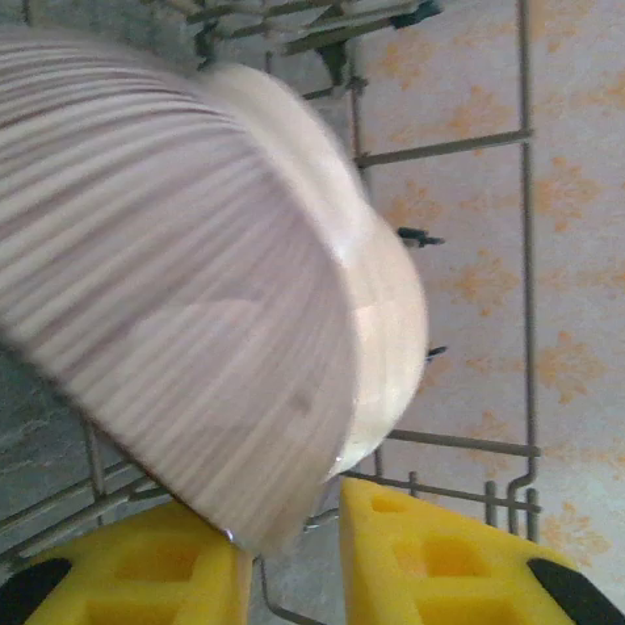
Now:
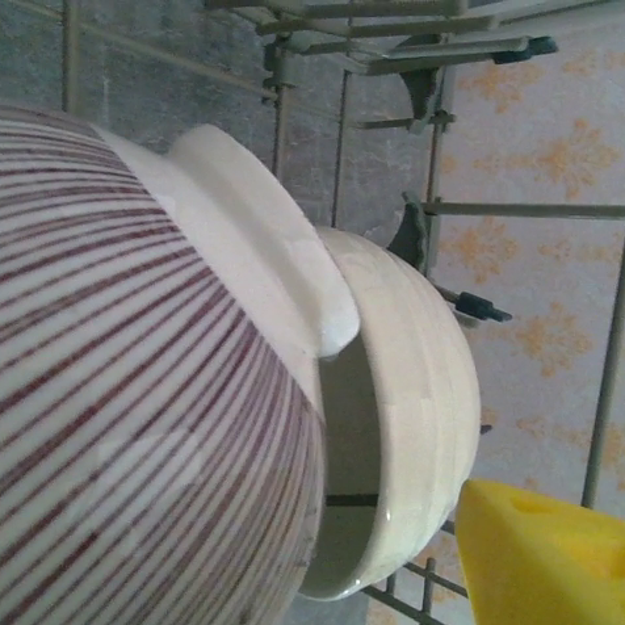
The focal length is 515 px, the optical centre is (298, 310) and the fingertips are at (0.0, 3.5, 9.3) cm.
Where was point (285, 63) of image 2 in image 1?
[215, 48]
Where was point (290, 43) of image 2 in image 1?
[218, 29]
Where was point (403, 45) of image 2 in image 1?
[313, 22]
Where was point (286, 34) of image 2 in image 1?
[213, 21]
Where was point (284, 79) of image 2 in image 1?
[216, 62]
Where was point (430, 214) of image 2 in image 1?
[362, 167]
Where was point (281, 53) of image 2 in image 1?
[211, 39]
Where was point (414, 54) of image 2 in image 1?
[323, 27]
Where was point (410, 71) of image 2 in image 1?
[323, 46]
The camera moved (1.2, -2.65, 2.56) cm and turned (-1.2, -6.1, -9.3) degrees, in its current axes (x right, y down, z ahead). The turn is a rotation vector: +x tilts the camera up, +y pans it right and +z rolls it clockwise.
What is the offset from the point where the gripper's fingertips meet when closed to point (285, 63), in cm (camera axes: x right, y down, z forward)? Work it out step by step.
In image 1: (215, 48)
Lens distortion: small
Corrected for the turn = (215, 48) rotated by (1.2, 6.1, 9.3) degrees = (314, 31)
Shift in y = 31 - 63 = -32 px
Pixels from centre = 31 - 310 = -279 px
Depth = (focal length * move down - pixels from centre * move ahead) / shift = (515 * (-2.65) - (-279) * 2.56) / (-32) = (-1364.75 - (-714.24)) / (-32) = -650.51 / (-32) = 20.3 cm
Right of the camera = (x - centre x) * depth / focal length = (285 - 298) * 20.3 / 515 = -0.5 cm
Down from the camera = (y - centre y) * depth / focal length = (63 - 310) * 20.3 / 515 = -9.7 cm
Offset = (right, down, depth) - fingertips = (-0.5, -9.7, 20.3) - (0.0, 3.5, 9.3) = (-0.5, -13.2, 11.0) cm
Would closing now pinch that exact spot? no
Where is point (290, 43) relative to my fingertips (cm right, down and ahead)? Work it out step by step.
In image 1: (218, 29)
Lens distortion: small
Corrected for the turn = (218, 29) rotated by (1.2, 6.1, 9.3) degrees = (320, 12)
Shift in y = 12 - 43 = -31 px
Pixels from centre = 12 - 310 = -298 px
Depth = (focal length * move down - pixels from centre * move ahead) / shift = (515 * (-2.65) - (-298) * 2.56) / (-31) = (-1364.75 - (-762.88)) / (-31) = -601.87 / (-31) = 19.4 cm
Right of the camera = (x - centre x) * depth / focal length = (290 - 298) * 19.4 / 515 = -0.3 cm
Down from the camera = (y - centre y) * depth / focal length = (43 - 310) * 19.4 / 515 = -10.1 cm
Offset = (right, down, depth) - fingertips = (-0.3, -10.1, 19.4) - (0.0, 3.5, 9.3) = (-0.3, -13.6, 10.1) cm
Would closing now pinch that exact spot? no
